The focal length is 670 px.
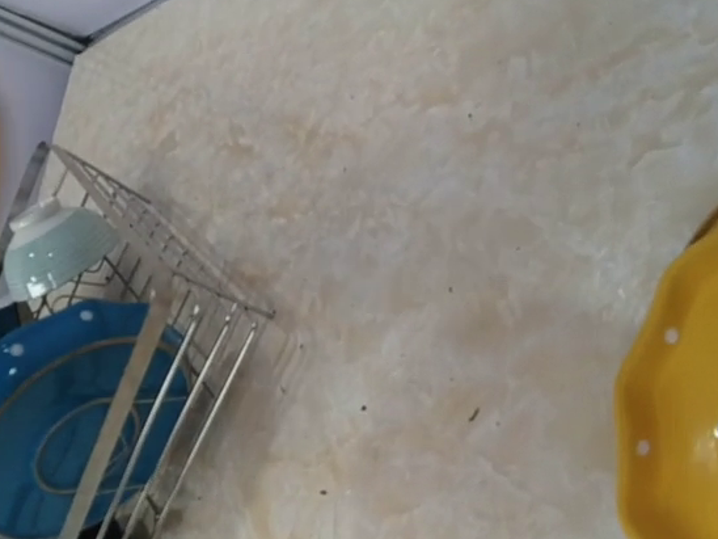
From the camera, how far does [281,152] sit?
0.504 metres

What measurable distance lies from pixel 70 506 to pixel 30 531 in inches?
1.23

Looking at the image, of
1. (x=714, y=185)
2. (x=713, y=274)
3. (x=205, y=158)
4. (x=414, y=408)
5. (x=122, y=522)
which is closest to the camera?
(x=713, y=274)

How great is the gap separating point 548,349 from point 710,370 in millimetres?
93

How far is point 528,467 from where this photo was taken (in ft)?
1.042

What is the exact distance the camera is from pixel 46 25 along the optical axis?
0.873 m

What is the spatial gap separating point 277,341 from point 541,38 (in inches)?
10.28

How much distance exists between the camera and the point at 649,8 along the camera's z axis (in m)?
0.325

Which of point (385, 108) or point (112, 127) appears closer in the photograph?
point (385, 108)

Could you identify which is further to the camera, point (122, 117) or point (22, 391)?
point (122, 117)

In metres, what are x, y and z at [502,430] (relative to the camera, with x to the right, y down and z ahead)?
(0.073, 0.082, 0.332)

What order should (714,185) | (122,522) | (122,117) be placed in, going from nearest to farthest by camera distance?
(714,185), (122,522), (122,117)

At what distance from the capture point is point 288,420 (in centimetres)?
43.5

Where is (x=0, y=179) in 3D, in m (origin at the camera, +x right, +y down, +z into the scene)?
(-0.495, -0.126, 0.849)

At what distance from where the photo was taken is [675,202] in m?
0.298

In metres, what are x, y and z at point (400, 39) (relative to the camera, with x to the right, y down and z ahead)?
(0.029, -0.157, 0.444)

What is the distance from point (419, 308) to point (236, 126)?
26.3 centimetres

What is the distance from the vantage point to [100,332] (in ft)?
1.244

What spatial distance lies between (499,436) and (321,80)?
0.294m

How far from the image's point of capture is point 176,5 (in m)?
0.694

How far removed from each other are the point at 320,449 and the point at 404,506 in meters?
0.073

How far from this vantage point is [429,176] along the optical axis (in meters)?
0.402
